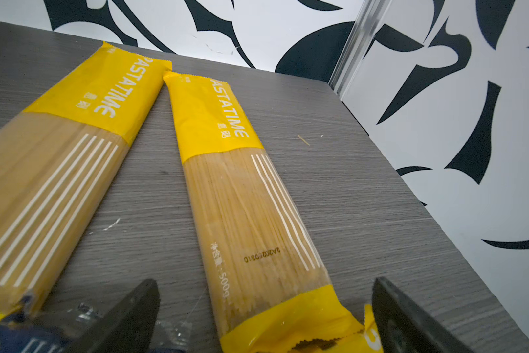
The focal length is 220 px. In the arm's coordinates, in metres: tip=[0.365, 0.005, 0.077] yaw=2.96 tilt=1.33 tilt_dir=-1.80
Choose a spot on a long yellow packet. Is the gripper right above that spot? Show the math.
Long yellow packet: pixel (41, 172)
Where the gripper would land: (246, 322)
Offset right in the image ≈ -0.151 m
Offset up in the image ≈ 0.074 m
Image right, in the arm's axes = (cos(yaw), sin(yaw)) = (cos(2.96), sin(2.96)) = (-0.984, 0.181)
Image up, in the arm's axes = (-sin(yaw), cos(yaw)) = (-0.181, -0.984)
Move = offset right · image right + offset up · image up = -0.151 · (-0.984, 0.181) + 0.074 · (-0.181, -0.984) = (0.135, -0.100) m
Target = tip + move = (0.365, 0.005) + (0.135, -0.100) = (0.500, -0.095) m
Length of the move = √(0.135² + (-0.100)²) = 0.168 m
Lined up (within 0.02 m)? 0.168 ≥ 0.02, so no
